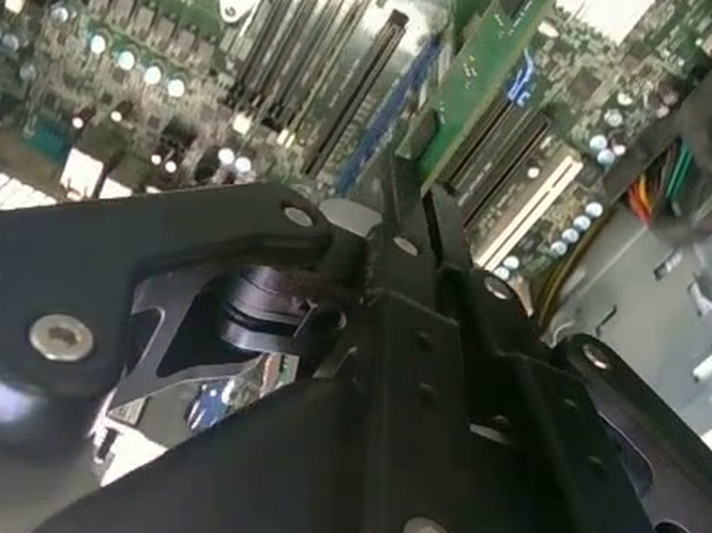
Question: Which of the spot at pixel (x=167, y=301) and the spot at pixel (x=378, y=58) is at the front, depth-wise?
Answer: spot at pixel (x=167, y=301)

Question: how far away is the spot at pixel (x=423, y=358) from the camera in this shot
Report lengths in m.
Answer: 0.093

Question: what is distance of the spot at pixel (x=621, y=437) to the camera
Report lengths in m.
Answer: 0.112

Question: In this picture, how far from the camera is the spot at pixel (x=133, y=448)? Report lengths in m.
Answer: 0.268

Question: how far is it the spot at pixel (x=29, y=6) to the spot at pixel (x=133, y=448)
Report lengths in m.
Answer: 0.203

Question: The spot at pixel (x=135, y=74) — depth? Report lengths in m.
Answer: 0.342

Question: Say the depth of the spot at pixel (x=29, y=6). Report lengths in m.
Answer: 0.316

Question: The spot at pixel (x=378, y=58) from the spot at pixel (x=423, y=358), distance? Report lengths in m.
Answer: 0.249

